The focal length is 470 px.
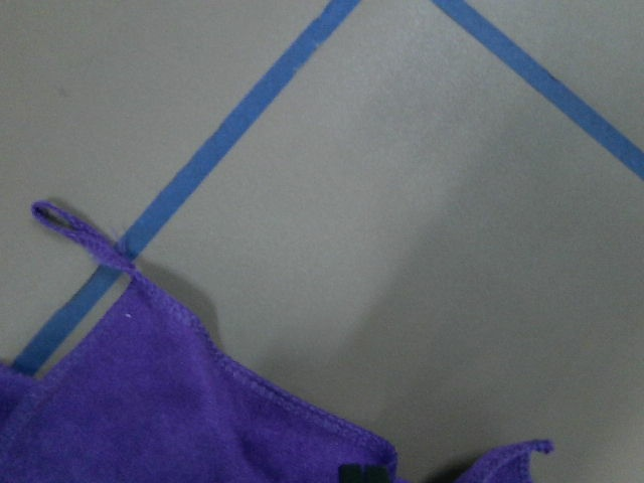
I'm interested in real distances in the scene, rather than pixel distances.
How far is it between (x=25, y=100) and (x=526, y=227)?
0.721ft

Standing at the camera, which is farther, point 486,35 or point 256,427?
point 486,35

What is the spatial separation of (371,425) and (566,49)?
0.187 meters

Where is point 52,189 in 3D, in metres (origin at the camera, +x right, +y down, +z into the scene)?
(-0.111, -0.021, 0.191)

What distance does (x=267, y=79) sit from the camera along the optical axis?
0.659 feet

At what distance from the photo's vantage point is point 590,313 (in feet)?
0.666

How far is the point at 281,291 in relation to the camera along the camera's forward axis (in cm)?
19.5

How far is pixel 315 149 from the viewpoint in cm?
20.0

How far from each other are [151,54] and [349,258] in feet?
0.397

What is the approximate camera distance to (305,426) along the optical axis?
0.616ft

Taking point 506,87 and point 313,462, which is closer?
point 313,462

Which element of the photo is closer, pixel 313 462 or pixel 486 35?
pixel 313 462

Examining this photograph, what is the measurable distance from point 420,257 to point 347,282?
0.109 ft

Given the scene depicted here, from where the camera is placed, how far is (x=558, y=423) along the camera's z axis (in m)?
0.199

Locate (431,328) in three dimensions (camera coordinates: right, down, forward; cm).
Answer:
(4.6, 3.8, 19.8)

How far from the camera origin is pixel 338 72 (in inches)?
8.00

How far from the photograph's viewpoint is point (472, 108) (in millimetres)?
206

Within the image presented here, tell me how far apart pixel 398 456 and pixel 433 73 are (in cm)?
16.5

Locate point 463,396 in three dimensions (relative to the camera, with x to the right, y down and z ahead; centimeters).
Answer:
(5.9, 6.6, 19.7)

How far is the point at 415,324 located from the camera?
0.198 m

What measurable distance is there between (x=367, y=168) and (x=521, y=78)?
81 millimetres
